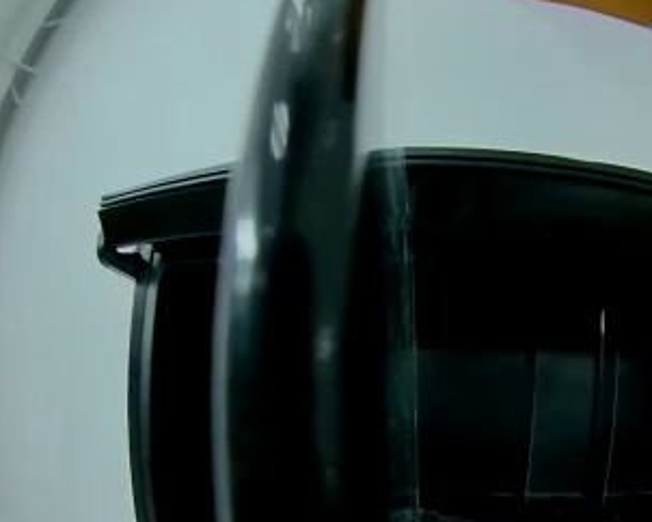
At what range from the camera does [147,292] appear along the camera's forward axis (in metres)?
0.303

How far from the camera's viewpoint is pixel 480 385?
437 millimetres

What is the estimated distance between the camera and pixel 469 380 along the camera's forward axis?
1.458 ft

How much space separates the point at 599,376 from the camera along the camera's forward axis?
371 mm

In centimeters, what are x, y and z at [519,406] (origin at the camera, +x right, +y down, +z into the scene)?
(29.5, 21.9, 40.8)

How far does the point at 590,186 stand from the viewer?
0.149 meters

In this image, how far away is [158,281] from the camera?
11.92 inches

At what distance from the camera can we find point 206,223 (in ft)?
0.823

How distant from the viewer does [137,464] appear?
25.9cm

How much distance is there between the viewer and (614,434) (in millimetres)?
334

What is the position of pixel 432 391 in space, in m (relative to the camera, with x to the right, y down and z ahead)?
(0.163, 0.202, 0.460)
